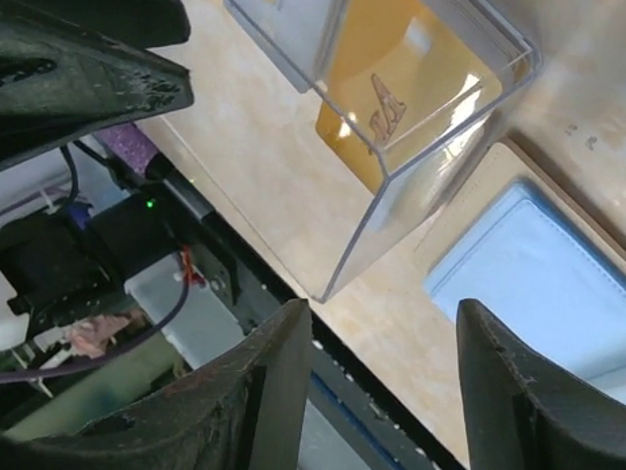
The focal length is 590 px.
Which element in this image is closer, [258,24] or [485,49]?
[485,49]

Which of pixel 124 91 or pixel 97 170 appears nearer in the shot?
pixel 124 91

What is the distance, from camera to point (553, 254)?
178 mm

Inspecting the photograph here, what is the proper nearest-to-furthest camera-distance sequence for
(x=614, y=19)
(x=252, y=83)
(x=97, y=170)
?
(x=614, y=19)
(x=252, y=83)
(x=97, y=170)

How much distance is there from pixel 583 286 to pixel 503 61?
7.8cm

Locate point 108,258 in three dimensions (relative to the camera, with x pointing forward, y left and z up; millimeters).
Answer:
(508, 165, -19)

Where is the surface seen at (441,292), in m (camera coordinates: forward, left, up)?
(0.244, -0.055, -0.024)

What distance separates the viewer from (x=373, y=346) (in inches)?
14.35

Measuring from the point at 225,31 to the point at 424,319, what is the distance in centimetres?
17.1

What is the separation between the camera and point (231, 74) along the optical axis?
310mm

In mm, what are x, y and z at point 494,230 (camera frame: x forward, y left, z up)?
(193, -62, 2)

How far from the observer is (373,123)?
19.7 centimetres

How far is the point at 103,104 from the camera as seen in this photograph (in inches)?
6.57

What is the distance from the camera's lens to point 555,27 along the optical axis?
143 millimetres

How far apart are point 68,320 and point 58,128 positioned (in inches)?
13.93

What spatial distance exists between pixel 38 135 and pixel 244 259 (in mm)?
310

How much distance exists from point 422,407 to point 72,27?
0.949 feet

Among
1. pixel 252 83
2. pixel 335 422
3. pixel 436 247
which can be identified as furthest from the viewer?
pixel 335 422

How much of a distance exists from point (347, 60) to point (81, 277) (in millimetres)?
362

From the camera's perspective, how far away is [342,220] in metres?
0.303

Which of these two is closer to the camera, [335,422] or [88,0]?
[88,0]

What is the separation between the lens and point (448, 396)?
319mm

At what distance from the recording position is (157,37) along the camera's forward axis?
184 mm
